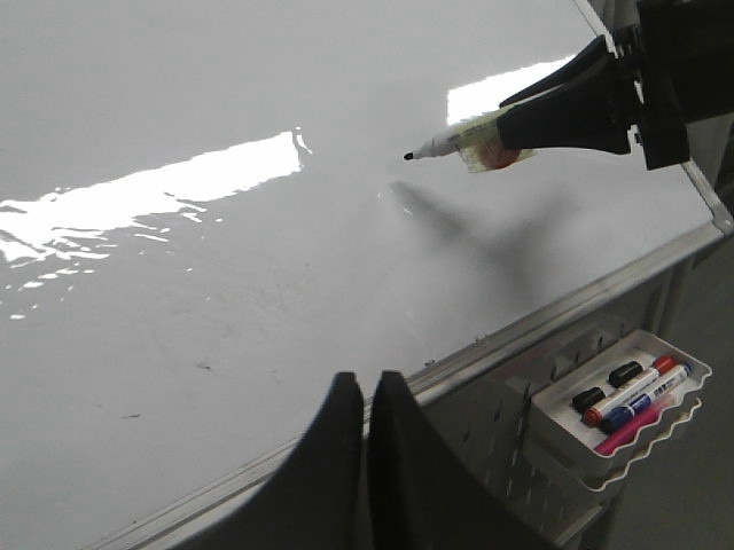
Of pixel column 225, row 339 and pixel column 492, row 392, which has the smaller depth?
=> pixel column 225, row 339
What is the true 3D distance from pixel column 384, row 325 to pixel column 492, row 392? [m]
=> 0.183
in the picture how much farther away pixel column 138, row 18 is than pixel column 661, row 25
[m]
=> 0.075
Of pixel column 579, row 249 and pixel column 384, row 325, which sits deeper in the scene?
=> pixel column 579, row 249
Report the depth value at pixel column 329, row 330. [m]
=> 0.337
